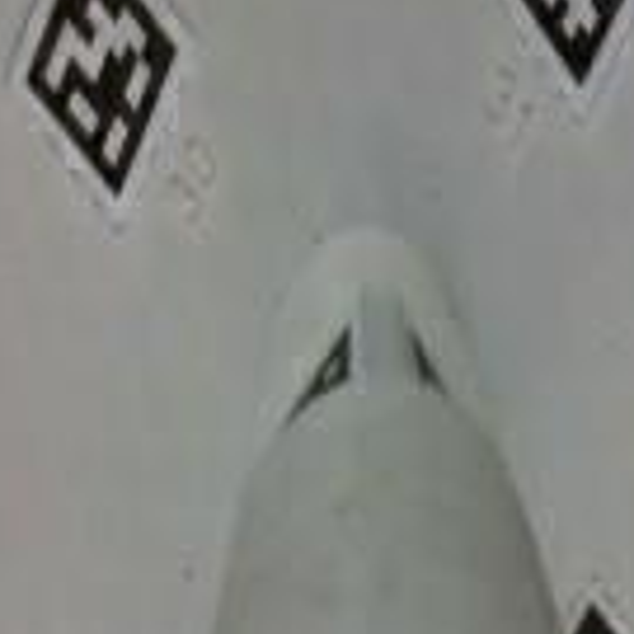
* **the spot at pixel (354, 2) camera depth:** 13.9 cm
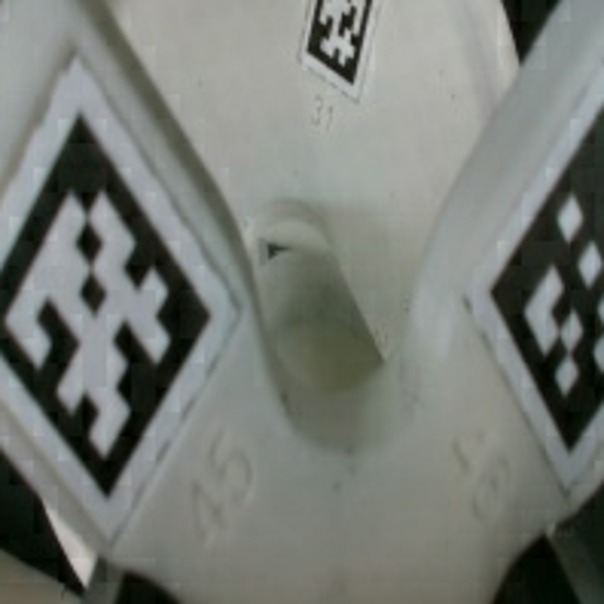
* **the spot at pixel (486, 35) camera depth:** 18.6 cm
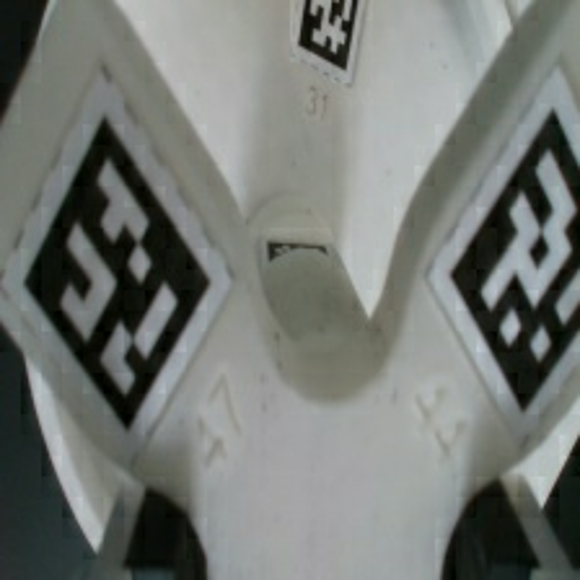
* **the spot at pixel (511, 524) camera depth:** 6.0 cm
